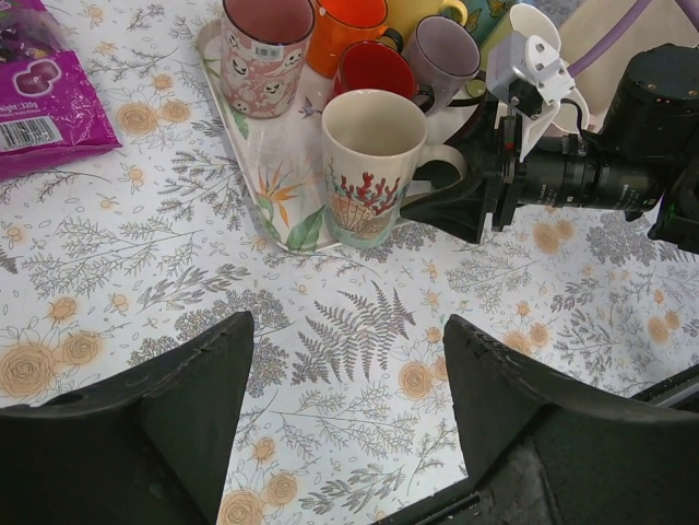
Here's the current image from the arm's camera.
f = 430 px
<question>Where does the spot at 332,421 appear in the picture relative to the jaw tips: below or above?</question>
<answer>The spot at 332,421 appears below the jaw tips in the picture.</answer>
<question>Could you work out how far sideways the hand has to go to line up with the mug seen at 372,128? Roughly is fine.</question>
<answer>For the mug seen at 372,128: 2 centimetres right.</answer>
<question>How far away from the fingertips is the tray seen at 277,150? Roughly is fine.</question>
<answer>38 centimetres away.</answer>
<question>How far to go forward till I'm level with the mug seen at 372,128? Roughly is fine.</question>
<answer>28 centimetres in the pointing direction.</answer>
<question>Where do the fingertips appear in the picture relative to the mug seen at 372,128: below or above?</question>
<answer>The fingertips appear below the mug seen at 372,128 in the picture.</answer>
